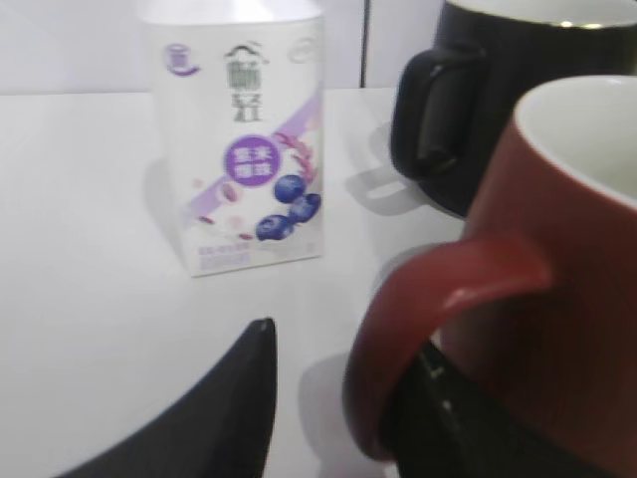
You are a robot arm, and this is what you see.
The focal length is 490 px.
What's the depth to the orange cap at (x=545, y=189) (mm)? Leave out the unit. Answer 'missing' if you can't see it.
missing

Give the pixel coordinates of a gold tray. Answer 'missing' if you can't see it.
missing

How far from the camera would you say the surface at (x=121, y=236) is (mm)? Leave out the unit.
207

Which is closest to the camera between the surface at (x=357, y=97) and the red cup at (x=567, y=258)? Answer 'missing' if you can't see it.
red cup at (x=567, y=258)

